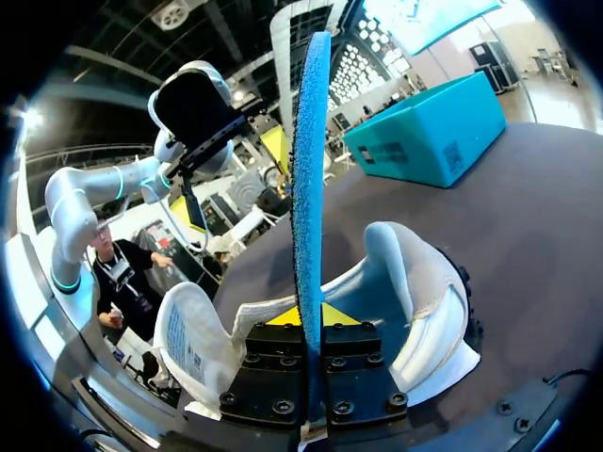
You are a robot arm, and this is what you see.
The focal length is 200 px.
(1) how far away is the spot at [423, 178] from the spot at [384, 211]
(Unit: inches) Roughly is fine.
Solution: 4in
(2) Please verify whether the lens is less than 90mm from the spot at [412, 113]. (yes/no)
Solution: No
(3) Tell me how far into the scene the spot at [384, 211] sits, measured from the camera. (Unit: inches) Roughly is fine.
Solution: 14in
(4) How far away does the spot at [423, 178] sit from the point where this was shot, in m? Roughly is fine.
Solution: 0.31m
